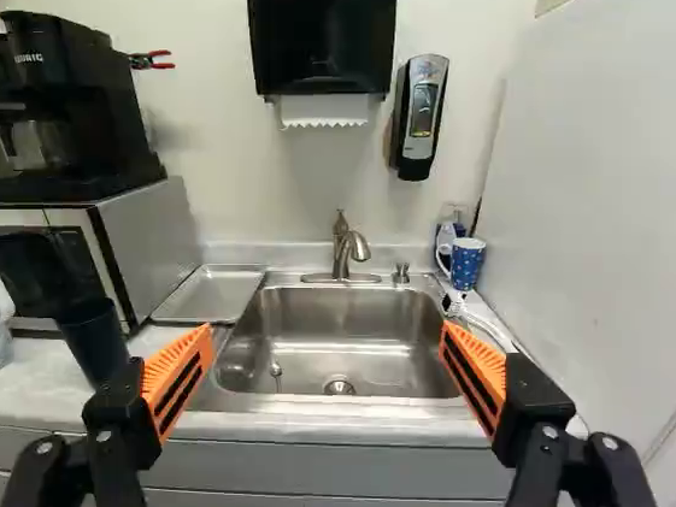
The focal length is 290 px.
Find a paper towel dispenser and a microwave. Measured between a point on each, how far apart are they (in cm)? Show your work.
Paper towel dispenser: at (322, 18), depth ≈ 50.2 cm
Microwave: at (127, 247), depth ≈ 57.4 cm
Gap in the image plane ≈ 56.5 cm
Depth gap = 57.4 - 50.2 = 7.2 cm
Total distance = sqrt(gap in the image plane^2 + depth gap^2) = sqrt(56.5^2 + 7.2^2) = 57.0 cm
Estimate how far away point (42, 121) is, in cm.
55.0
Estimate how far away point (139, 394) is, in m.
0.114
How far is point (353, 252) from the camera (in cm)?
64.1
